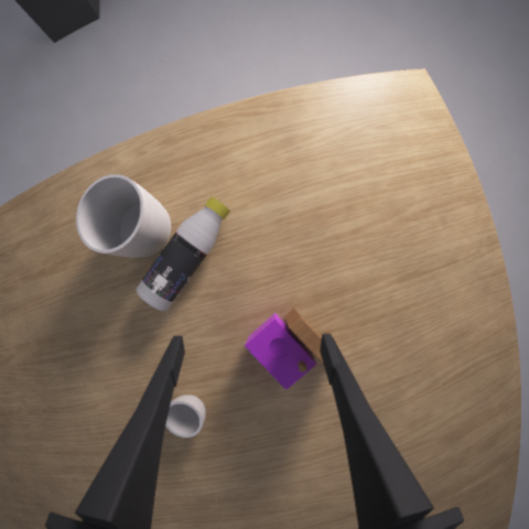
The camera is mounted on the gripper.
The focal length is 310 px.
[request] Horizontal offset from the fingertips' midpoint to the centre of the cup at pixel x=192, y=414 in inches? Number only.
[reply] 6.6
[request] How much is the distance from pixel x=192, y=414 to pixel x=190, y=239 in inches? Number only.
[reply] 9.0
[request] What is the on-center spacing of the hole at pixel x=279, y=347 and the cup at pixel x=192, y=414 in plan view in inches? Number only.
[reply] 6.0
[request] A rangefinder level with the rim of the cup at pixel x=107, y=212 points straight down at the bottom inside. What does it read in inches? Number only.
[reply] 3.7
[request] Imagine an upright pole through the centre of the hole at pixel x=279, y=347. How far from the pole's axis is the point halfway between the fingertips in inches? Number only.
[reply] 1.5
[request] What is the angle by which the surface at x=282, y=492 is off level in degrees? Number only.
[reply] 0
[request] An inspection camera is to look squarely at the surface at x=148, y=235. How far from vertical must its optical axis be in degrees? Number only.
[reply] 89
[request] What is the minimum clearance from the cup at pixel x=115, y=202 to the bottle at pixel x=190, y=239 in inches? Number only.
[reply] 0.4
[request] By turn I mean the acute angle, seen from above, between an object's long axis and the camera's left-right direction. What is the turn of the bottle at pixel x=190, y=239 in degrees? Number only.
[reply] 54
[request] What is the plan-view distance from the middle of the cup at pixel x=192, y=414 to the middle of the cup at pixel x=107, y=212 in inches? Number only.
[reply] 9.7
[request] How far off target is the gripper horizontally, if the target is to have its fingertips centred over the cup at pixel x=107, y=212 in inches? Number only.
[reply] 7.6
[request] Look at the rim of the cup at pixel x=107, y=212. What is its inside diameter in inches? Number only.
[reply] 3.1
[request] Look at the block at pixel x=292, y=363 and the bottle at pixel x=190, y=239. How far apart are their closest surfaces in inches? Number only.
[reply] 3.9
